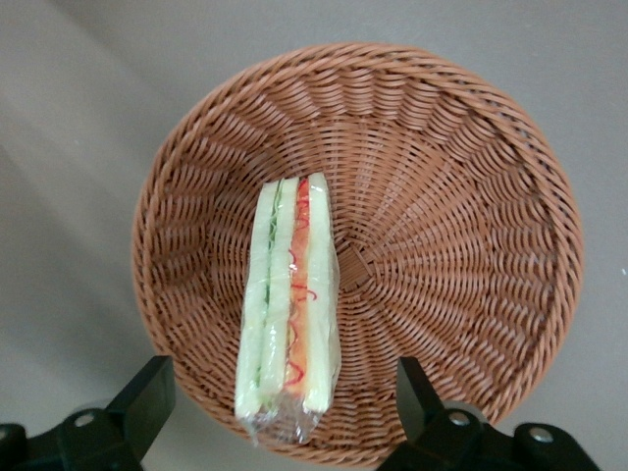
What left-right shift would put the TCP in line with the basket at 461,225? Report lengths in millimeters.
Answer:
117 millimeters to the right
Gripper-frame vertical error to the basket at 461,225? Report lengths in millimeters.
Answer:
45 millimeters up
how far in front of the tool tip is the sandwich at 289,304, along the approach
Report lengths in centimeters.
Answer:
5.3 centimeters
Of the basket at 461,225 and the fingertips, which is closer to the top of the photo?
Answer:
the basket at 461,225
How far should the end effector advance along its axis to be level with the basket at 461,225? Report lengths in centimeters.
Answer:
11.8 centimeters
